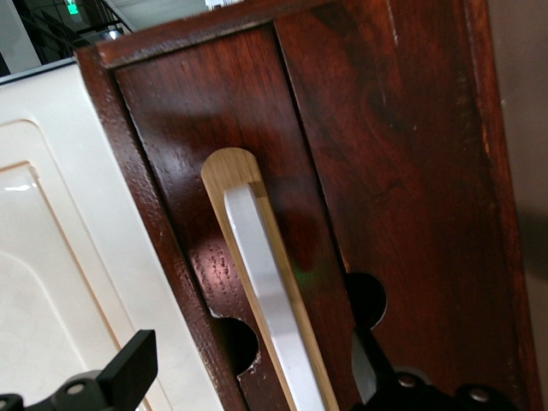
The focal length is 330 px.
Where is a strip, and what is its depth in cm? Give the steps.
Position in the image: (231, 167)
Edge pixels: (245, 291), (293, 275)
Size in pixels = sqrt((293 - 245)^2 + (291 - 275)^2) = 51 px
Actual size ≈ 2.9 cm
Distance = focal length * actual size / size in pixels = 330 * 2.9 / 51 = 18.8 cm
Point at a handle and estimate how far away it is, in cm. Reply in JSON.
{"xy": [270, 291], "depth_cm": 15.7}
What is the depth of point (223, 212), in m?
0.175
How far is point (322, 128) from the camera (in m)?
0.176
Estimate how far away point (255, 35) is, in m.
0.163
